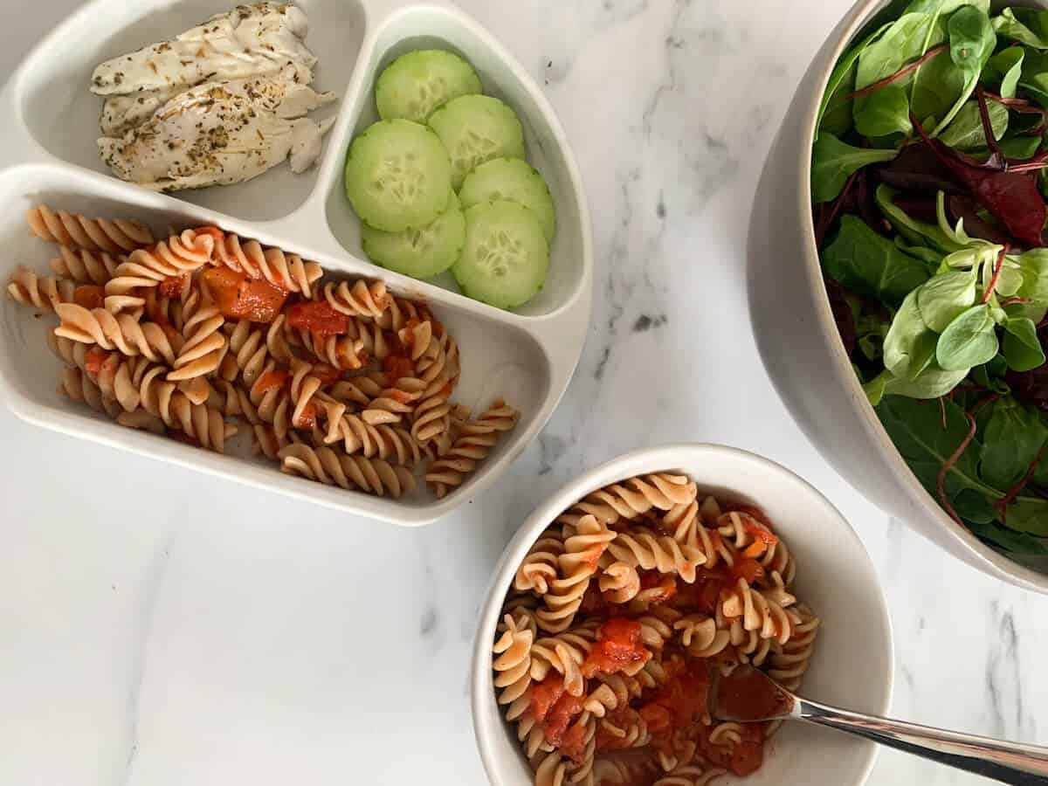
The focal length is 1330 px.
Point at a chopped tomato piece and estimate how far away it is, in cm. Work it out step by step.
Location: (243, 295)
Edge pixels: (203, 279), (279, 309)
Size in the image = sqrt((279 - 203)^2 + (309 - 279)^2) = 82 px
True size ≈ 2.9 cm
Depth = focal length * true size / size in the image = 1330 * 2.9 / 82 = 47.0 cm
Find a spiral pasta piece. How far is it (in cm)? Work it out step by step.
Location: (346, 471)
Edge pixels: (279, 455), (414, 486)
Size in the image = sqrt((414 - 279)^2 + (486 - 455)^2) = 139 px
True size ≈ 5.0 cm
Depth = focal length * true size / size in the image = 1330 * 5.0 / 139 = 47.8 cm
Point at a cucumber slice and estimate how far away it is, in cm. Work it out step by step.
Location: (397, 175)
Edge pixels: (391, 120), (404, 229)
Size in the image = sqrt((404 - 391)^2 + (229 - 120)^2) = 110 px
True size ≈ 4.0 cm
Depth = focal length * true size / size in the image = 1330 * 4.0 / 110 = 48.4 cm
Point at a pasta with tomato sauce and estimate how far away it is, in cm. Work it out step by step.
Location: (258, 353)
Edge pixels: (17, 269), (494, 442)
Size in the image = sqrt((494 - 17)^2 + (442 - 269)^2) = 507 px
True size ≈ 18.3 cm
Depth = focal length * true size / size in the image = 1330 * 18.3 / 507 = 48.0 cm
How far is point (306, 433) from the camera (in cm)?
48.9
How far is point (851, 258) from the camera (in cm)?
43.8
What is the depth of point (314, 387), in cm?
47.3
